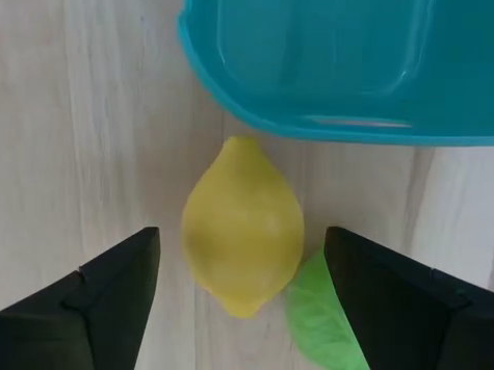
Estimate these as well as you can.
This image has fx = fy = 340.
Q: how far are the fingertips from the yellow fruit at pixel x=243, y=223, in inches? Return JSON.
Answer: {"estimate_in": 0.3}
To center the gripper on the lime green produce at pixel x=319, y=326, go left or right? Return JSON.
Answer: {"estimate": "right"}
